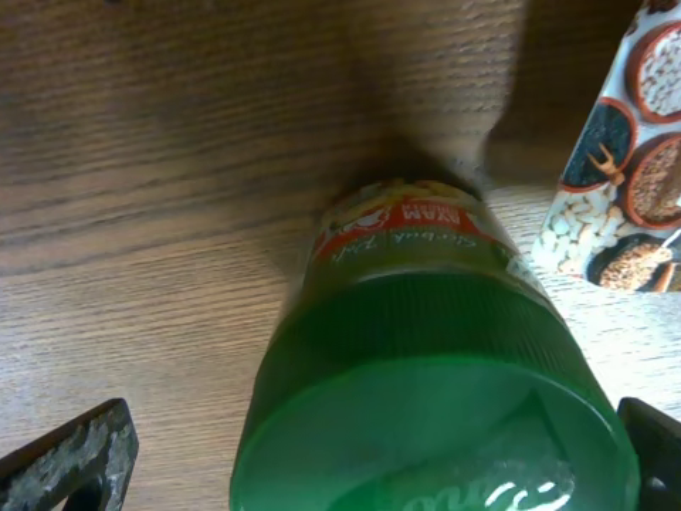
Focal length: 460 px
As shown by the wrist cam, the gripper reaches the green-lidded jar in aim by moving up.
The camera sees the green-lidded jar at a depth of 7 cm.
